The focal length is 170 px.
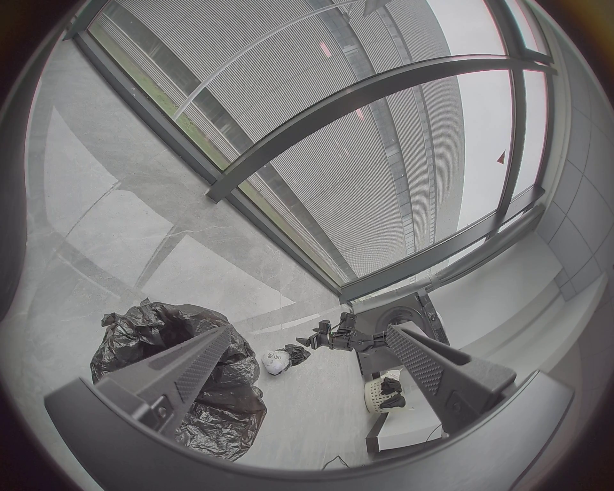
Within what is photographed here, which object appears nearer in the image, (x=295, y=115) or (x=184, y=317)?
(x=184, y=317)

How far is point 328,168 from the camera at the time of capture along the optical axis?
74.4 centimetres

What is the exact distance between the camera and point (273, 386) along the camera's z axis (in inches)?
19.30

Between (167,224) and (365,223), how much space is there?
1.039 m

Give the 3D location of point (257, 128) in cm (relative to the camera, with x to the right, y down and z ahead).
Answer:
(-21.5, -50.3, 59.5)

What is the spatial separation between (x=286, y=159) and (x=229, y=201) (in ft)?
1.114

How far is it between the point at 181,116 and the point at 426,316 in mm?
2108

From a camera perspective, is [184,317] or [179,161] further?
[179,161]

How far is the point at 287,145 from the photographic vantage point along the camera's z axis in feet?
1.813

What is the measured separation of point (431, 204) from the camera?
99.2cm

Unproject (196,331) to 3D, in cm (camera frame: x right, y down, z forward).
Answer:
(-14.9, 11.4, 18.0)

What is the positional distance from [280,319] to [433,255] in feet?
4.898

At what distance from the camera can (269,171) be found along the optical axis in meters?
0.722

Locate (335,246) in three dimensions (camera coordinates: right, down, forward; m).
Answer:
(0.197, 0.000, 1.179)

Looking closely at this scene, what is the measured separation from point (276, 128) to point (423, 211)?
108.1 cm

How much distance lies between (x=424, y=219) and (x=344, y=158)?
33.02 inches

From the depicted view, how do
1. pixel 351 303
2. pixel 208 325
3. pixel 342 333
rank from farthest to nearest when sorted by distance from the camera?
pixel 351 303
pixel 342 333
pixel 208 325

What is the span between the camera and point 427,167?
0.776 meters

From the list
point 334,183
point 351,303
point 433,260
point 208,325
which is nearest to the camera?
point 208,325

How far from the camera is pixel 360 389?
3.499 ft

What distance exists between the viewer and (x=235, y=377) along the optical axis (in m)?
0.191

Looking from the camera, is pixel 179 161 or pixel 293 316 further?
pixel 293 316

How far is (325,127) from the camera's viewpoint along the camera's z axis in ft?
1.952
